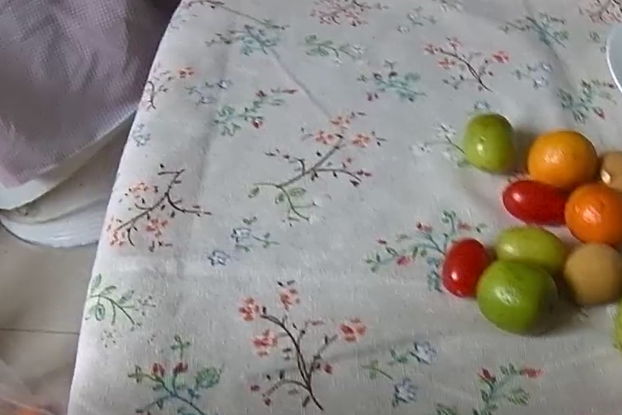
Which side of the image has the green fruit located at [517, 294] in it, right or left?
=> right
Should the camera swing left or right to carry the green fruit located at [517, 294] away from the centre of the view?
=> left
